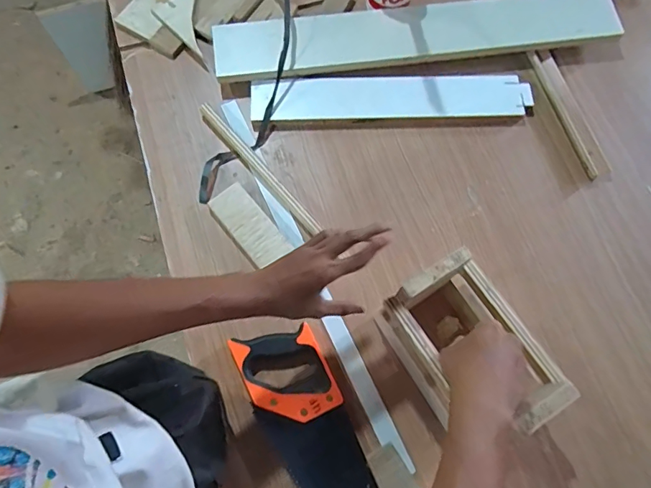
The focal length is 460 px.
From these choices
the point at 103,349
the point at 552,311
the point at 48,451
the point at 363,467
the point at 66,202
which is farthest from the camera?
the point at 66,202

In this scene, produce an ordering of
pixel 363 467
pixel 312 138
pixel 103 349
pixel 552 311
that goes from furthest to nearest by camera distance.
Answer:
pixel 312 138 → pixel 552 311 → pixel 363 467 → pixel 103 349

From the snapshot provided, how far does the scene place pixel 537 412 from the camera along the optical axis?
48.4 cm

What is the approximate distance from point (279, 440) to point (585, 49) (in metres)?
0.82

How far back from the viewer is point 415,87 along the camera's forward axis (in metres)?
0.78

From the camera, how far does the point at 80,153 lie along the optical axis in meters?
1.55

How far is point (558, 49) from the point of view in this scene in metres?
0.81

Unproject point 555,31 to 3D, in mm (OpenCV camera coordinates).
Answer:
(401, -372, 805)

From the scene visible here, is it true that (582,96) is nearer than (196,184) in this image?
No

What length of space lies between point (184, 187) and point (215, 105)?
0.526 feet

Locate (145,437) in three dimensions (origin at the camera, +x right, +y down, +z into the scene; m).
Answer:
(-0.167, 0.180, 0.428)

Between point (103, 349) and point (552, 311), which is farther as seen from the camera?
point (552, 311)

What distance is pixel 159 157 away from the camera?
0.76 m

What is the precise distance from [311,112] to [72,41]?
1.06 meters

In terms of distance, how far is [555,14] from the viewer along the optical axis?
2.661 ft

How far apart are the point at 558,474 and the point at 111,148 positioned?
152.9 centimetres

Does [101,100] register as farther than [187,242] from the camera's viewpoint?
Yes

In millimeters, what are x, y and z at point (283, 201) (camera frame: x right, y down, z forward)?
(-67, -68, 730)

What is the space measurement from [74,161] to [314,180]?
3.772ft

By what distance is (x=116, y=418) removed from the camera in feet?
1.39

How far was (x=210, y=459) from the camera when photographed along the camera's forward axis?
20.42 inches

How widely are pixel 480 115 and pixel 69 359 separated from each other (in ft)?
2.25

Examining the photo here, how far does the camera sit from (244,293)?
0.49m
